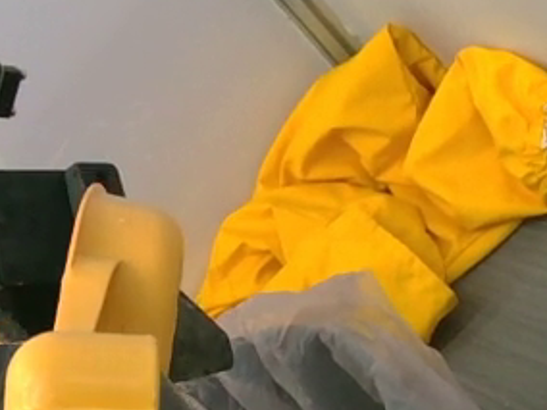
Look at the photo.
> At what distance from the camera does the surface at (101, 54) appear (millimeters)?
Roughly 857 mm
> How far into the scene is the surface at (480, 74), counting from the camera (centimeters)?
Roughly 79.1 cm
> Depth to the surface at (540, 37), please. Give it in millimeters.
Roughly 749 mm
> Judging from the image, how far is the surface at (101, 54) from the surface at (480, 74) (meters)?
Roughly 0.361 m
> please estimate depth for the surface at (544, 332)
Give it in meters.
Roughly 0.716 m
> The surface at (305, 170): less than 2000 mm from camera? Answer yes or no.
Yes
